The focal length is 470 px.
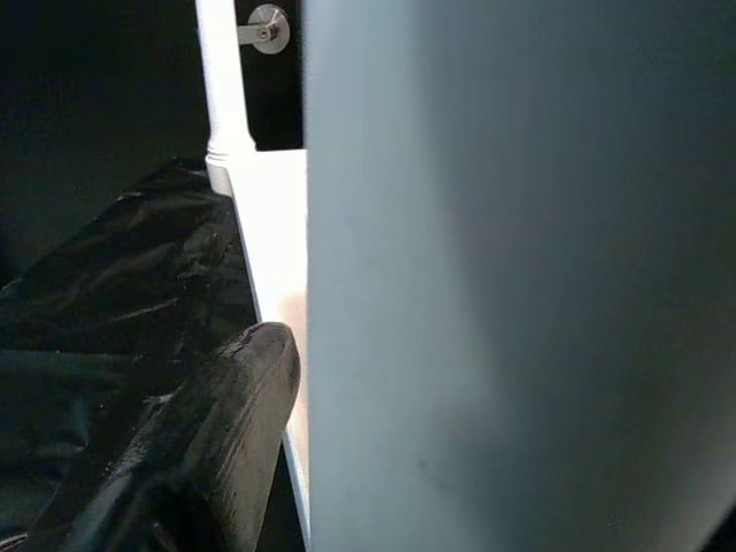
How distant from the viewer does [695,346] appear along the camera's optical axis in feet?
0.428

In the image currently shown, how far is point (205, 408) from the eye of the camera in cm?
6.5

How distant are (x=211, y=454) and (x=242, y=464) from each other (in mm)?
15

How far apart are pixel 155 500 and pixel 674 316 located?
0.452 ft

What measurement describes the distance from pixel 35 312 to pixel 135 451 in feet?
0.902

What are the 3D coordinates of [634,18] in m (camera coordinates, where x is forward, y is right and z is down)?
(0.117, 0.066, -0.065)

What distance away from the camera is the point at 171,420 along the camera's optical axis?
0.067 meters

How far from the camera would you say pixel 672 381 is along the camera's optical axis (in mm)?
125

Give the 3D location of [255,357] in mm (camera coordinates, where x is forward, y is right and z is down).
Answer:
(83, -20, 14)

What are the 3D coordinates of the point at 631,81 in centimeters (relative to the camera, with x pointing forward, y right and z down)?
(12.4, 7.0, -5.3)

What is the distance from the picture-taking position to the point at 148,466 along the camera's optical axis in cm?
5.8

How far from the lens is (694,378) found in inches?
4.80

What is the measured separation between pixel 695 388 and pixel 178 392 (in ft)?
0.407

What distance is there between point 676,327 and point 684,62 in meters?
0.070

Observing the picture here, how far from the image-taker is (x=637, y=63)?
11.8 cm

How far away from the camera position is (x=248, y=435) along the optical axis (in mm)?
80

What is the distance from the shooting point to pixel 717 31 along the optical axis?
108mm
